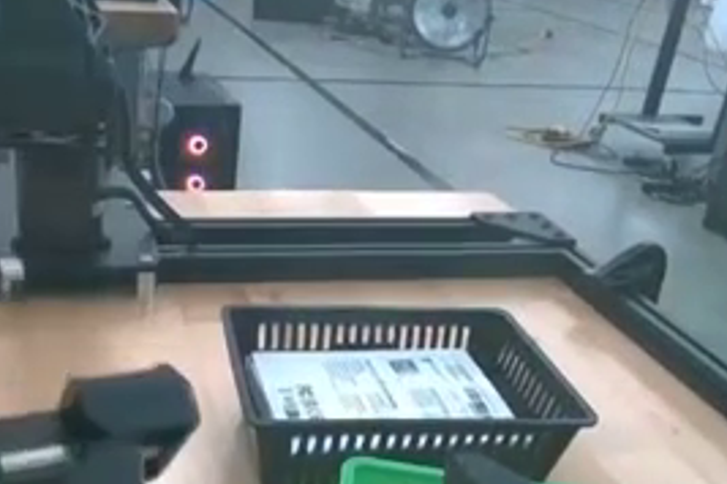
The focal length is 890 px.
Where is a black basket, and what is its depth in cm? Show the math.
Location: (303, 450)
Edges: (243, 406), (586, 406)
Size in the image = 586 - 243 = 343 px
Actual size ~ 15.4 cm
Distance from the camera = focal length * actual size / size in the image = 890 * 15.4 / 343 = 40.0 cm
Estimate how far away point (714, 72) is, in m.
4.239
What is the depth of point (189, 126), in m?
2.508
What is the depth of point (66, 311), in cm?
55.7
